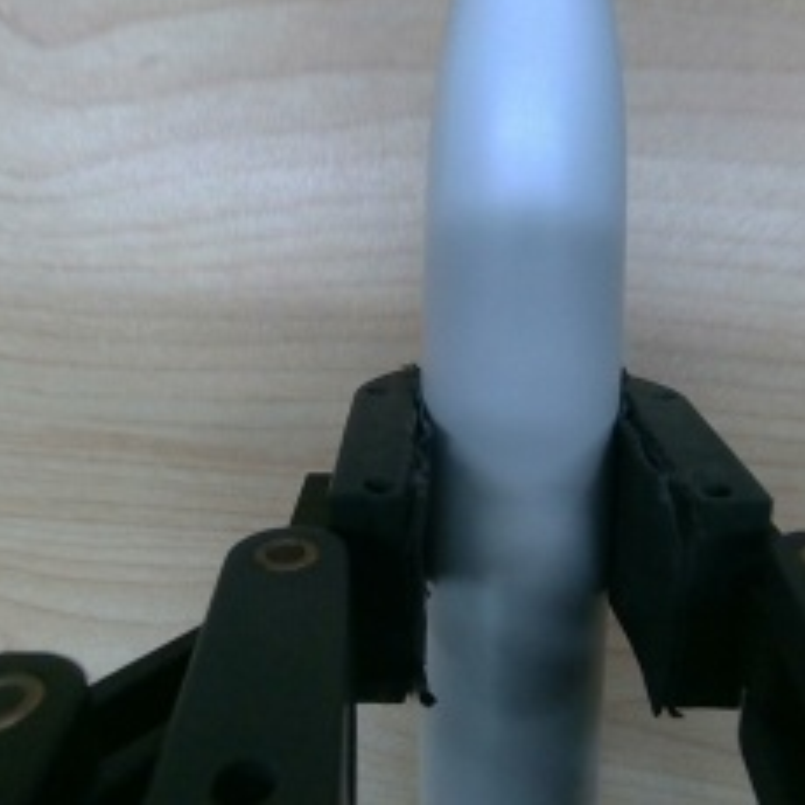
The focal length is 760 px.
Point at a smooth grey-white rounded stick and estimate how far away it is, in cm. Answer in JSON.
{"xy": [523, 176], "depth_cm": 8.1}
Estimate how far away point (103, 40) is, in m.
0.141
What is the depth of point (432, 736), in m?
0.096
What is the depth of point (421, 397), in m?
0.095
